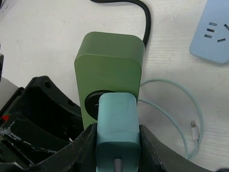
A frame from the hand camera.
What depth does the camera see the teal plug cube located at (116, 125) at? A rough figure will do. Answer in a sentence.
The teal plug cube located at (116, 125) appears at a camera distance of 126 mm.
Farther one, the light blue power strip located at (227, 18) or the surface at (188, 40)? Answer in a sentence.
Of the light blue power strip located at (227, 18) and the surface at (188, 40), the more distant from the viewpoint is the surface at (188, 40).
Where along the depth axis is the surface at (168, 96), counting from the camera? A rough figure will do. Answer in a sentence.
The image puts the surface at (168, 96) at a depth of 281 mm.
